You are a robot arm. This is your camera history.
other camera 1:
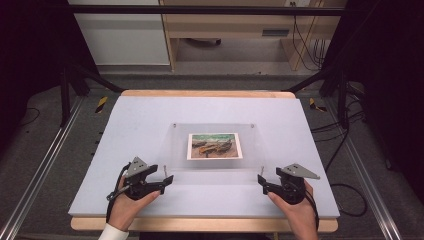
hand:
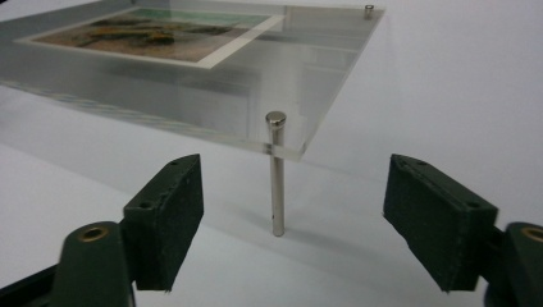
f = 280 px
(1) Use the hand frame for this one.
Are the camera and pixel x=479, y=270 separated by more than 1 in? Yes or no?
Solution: yes
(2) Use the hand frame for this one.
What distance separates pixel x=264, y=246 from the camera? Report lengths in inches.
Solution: 5.6 in
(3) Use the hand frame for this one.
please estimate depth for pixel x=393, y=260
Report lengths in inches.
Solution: 5.1 in
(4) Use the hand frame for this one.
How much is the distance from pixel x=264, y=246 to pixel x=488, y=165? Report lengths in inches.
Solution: 5.2 in
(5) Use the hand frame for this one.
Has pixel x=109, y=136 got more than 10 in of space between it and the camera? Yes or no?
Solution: no
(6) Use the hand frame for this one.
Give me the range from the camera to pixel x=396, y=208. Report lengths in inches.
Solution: 3.5 in
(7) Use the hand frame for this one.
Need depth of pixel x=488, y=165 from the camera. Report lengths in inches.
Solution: 6.1 in
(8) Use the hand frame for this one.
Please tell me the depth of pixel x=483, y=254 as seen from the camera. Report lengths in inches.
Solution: 2.6 in
